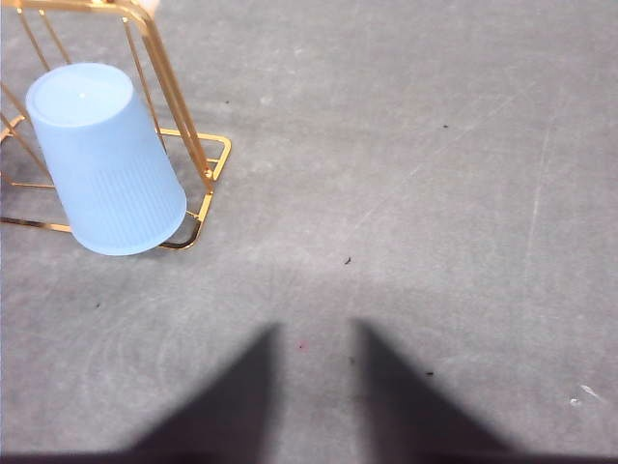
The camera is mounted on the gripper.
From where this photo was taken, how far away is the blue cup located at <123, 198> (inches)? 10.7 inches
